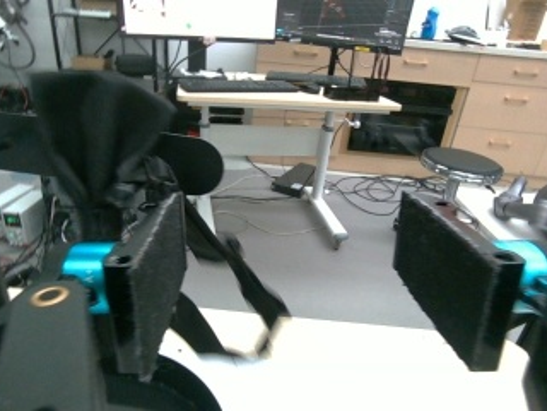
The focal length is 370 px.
### I want to know how far the spot at pixel (274, 64) is from the camera. I need it in feet.
Depth: 7.4 ft.

### Is the spot at pixel (445, 50) less than 16 ft out from the lens? (Y/N)
Y

### For the spot at pixel (60, 149) and the spot at pixel (404, 184), which is farther from the camera?
The spot at pixel (404, 184) sits farther back.

### From where this photo was taken, how far away is the spot at pixel (110, 160)? I need it in feet.
Maybe 0.4 ft.

### Which is nearer in depth, the spot at pixel (31, 244) or the spot at pixel (498, 72)?
That would be the spot at pixel (31, 244).

### how far away is the spot at pixel (274, 64) from the spot at pixel (404, 184)
I need it in feet.
That's roughly 3.7 ft.

### What's the straight distance from the spot at pixel (445, 50) over to the spot at pixel (498, 72)? I need it in feet.
Just about 1.1 ft.

